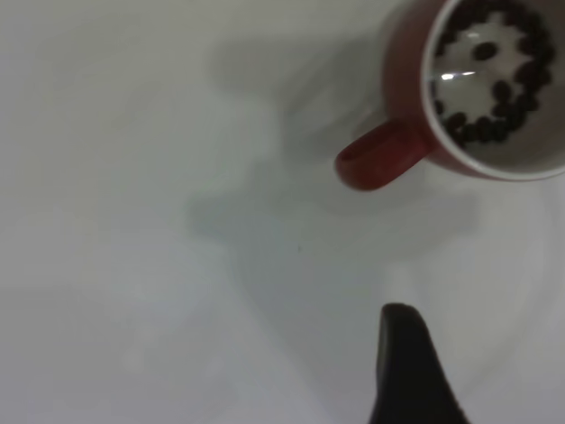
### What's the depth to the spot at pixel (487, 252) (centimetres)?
31.3

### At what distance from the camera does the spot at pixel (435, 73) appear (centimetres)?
29.3

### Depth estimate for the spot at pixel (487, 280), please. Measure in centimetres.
31.6

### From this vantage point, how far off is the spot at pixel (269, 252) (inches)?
12.8

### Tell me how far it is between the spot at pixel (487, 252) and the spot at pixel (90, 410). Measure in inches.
10.4

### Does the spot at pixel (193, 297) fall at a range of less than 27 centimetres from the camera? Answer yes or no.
no

